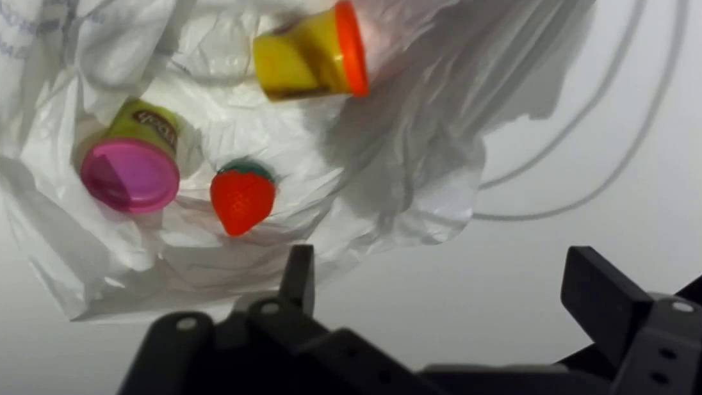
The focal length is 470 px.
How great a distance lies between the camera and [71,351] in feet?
1.534

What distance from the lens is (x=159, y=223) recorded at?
12.11 inches

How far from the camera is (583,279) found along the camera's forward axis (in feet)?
0.479

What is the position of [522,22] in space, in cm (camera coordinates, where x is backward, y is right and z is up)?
(-27.0, 9.9, 10.1)

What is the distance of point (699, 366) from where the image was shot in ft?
0.292

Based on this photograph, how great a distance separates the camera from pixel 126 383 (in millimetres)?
89

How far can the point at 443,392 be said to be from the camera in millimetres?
79

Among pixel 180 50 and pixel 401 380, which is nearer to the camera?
pixel 401 380

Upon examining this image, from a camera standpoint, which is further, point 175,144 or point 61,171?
point 175,144

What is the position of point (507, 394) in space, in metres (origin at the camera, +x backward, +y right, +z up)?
(-0.089, 0.030, -0.037)

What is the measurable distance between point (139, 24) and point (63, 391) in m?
0.465

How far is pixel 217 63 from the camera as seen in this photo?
0.267 metres

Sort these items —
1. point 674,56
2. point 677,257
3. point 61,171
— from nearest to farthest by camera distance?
1. point 61,171
2. point 674,56
3. point 677,257

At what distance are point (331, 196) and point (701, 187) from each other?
13.91 inches

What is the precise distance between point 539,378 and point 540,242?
38.7 cm

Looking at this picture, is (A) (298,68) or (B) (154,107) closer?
(A) (298,68)

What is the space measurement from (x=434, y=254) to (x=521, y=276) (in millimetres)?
108

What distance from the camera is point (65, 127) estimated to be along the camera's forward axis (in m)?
0.225

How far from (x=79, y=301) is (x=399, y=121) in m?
0.209

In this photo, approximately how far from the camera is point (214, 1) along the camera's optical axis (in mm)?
244

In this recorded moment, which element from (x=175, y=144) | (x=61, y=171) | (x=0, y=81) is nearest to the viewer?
(x=0, y=81)

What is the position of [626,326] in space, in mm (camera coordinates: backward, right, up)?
(-125, 74, -34)

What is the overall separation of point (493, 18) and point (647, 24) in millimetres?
116
